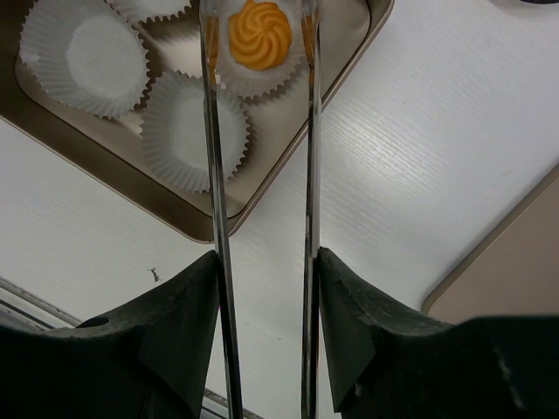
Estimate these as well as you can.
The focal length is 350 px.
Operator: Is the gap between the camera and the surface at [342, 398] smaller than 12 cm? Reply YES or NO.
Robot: YES
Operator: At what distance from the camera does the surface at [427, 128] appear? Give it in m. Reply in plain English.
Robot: Along the camera's viewing axis, the surface at [427, 128] is 0.246 m out.
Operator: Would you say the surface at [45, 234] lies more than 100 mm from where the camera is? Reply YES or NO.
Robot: YES
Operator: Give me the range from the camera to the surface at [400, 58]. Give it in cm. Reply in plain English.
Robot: The depth of the surface at [400, 58] is 23.3 cm.
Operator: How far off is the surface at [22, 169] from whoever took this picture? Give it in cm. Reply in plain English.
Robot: The camera is separated from the surface at [22, 169] by 24.8 cm.
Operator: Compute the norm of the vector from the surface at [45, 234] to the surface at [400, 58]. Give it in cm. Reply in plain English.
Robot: The surface at [45, 234] and the surface at [400, 58] sit about 29.0 cm from each other.
